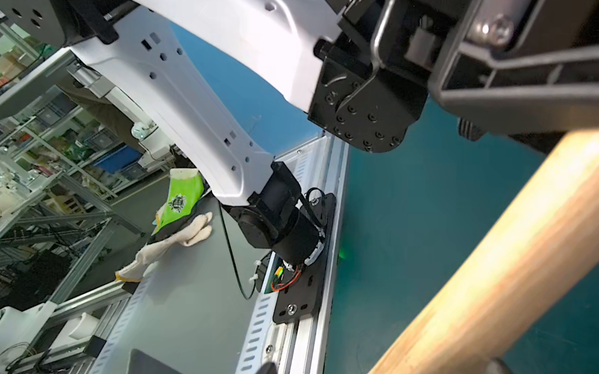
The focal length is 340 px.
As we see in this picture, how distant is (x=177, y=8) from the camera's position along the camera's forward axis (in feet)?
0.825

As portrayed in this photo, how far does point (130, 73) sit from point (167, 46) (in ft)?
0.127

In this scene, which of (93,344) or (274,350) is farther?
(93,344)

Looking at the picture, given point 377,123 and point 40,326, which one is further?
point 40,326

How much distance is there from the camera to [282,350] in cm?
44.5

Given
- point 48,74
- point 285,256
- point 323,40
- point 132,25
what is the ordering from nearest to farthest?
point 323,40
point 132,25
point 285,256
point 48,74

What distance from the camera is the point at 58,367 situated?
0.817 m

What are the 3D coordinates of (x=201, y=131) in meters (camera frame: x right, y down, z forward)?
(-0.088, -0.050, 0.360)

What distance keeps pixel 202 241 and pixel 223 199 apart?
0.422 m

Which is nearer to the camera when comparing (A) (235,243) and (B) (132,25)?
(B) (132,25)

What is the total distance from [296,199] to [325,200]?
14.2 centimetres

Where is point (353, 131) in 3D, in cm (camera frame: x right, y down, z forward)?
(3.7, -3.5, 22.9)

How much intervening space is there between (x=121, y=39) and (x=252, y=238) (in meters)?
0.243

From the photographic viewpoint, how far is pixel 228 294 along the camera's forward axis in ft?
2.004

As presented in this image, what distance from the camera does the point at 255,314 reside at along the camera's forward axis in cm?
52.7

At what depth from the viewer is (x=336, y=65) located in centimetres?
21.0

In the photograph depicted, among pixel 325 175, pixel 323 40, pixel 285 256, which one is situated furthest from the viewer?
pixel 325 175

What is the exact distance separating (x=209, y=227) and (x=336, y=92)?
0.652m

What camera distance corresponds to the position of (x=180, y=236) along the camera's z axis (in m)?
0.836

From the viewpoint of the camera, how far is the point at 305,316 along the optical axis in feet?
1.487

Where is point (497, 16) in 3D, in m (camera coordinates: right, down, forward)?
(0.047, -0.038, 0.075)

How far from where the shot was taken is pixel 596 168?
0.058 metres

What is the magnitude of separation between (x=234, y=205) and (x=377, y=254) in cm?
18.9
